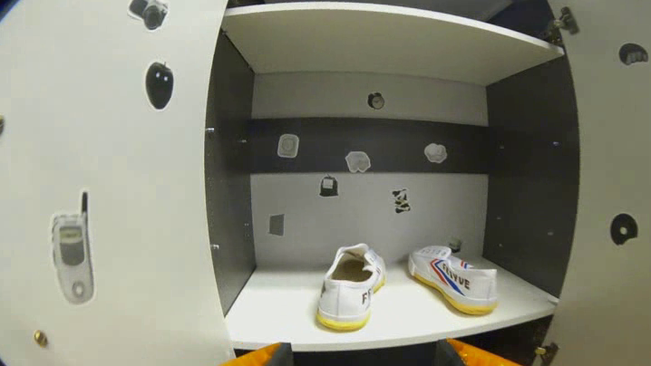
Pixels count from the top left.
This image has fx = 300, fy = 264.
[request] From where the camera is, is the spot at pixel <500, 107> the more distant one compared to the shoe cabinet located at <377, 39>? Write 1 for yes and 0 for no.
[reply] 1
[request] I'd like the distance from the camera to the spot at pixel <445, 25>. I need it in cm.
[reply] The spot at pixel <445, 25> sits about 32.8 centimeters away.
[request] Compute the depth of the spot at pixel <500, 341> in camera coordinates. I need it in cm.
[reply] The camera is 39.8 centimeters from the spot at pixel <500, 341>.
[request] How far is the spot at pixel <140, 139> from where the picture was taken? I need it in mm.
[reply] About 167 millimeters.
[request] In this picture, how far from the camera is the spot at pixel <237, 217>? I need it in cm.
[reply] I'd estimate 45.0 centimeters.
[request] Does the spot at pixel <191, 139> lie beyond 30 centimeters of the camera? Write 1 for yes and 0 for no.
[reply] 0
